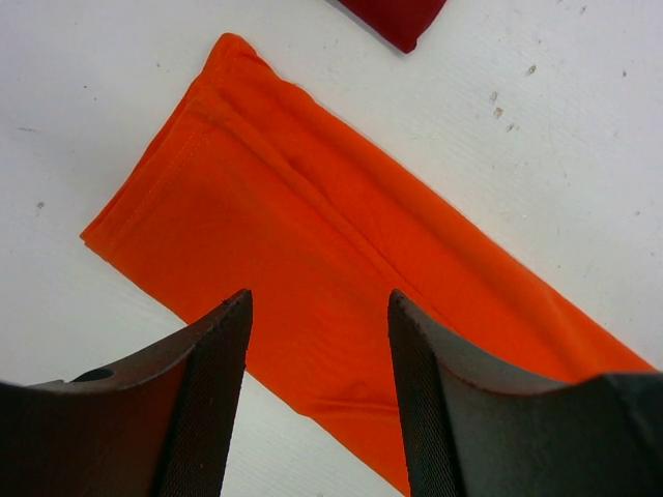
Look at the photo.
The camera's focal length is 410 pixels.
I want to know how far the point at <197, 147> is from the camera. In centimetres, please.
Looks like 26.6 cm.
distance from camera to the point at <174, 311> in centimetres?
27.8 cm or so.
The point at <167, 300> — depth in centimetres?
Estimated at 27.6 cm.
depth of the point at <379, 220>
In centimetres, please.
Maybe 28.2 cm.
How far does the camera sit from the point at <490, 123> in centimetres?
28.5 cm, roughly.
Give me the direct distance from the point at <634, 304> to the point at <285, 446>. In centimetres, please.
Best guess: 28.9 cm.
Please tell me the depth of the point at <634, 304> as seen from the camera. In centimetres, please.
Roughly 31.1 cm from the viewpoint.
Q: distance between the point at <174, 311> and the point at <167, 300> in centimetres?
The distance is about 0.9 cm.
